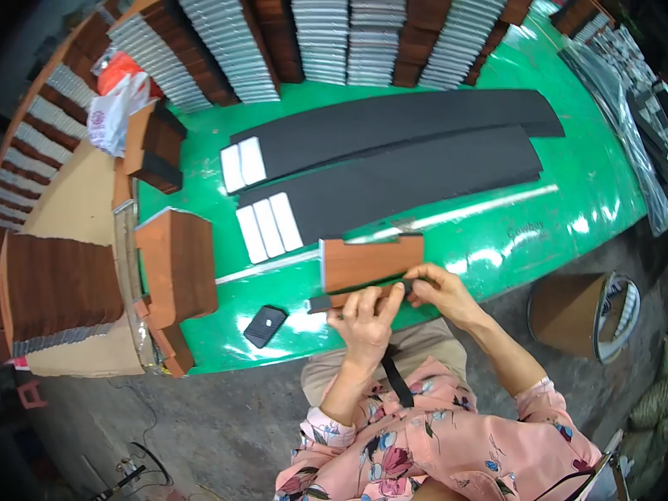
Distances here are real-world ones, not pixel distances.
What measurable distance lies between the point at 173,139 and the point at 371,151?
39.3 centimetres

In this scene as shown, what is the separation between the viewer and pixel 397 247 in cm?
36.6

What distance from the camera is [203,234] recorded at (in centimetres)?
38.3

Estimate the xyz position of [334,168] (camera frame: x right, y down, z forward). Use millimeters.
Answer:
(-1, -128, 387)

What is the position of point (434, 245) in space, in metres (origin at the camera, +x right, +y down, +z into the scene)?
(0.161, -0.008, 0.392)

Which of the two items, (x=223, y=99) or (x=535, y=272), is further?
(x=223, y=99)

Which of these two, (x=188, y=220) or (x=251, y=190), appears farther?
(x=251, y=190)

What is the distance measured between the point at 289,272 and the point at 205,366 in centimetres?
24.2

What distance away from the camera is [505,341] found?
28.3 centimetres

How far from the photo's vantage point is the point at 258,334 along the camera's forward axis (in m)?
0.37

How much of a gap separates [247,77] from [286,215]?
26.8 cm

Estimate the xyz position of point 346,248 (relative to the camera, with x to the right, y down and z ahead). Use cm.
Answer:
(1.8, -0.3, 36.5)

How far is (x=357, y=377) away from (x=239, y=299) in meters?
0.22

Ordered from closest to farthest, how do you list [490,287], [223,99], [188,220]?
1. [188,220]
2. [490,287]
3. [223,99]

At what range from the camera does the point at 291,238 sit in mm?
380

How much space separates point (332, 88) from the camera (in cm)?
42.8

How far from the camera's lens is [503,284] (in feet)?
1.22

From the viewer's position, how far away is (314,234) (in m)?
0.38

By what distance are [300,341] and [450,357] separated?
303 millimetres

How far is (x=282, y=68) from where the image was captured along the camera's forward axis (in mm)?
387

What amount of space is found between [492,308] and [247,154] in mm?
1307

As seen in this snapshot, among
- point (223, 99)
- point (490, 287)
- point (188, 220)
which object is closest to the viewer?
point (188, 220)
